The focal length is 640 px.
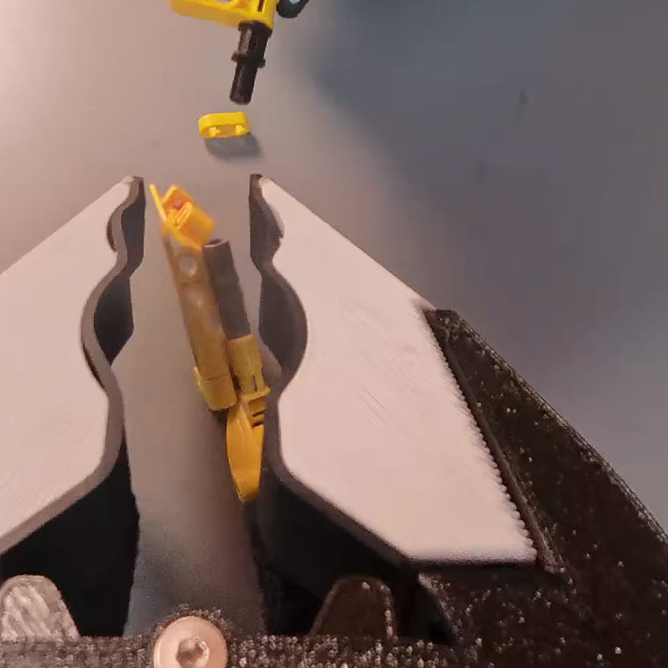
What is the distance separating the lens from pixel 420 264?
0.640 feet

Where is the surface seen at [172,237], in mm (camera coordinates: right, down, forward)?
(-39, -24, 142)

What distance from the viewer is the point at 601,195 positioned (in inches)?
8.60

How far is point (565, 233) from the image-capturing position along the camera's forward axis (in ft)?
0.692

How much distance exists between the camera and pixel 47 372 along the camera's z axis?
0.080 meters

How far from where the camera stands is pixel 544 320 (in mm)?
201

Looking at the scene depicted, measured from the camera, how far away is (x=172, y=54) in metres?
0.191

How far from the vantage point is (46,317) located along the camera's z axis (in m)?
0.088

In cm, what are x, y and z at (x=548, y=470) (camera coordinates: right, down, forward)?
(2.3, 1.4, 8.1)

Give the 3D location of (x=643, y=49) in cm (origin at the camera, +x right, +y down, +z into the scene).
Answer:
(10.6, -10.5, 24.1)

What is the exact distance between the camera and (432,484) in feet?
0.253

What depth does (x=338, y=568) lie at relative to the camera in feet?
0.251
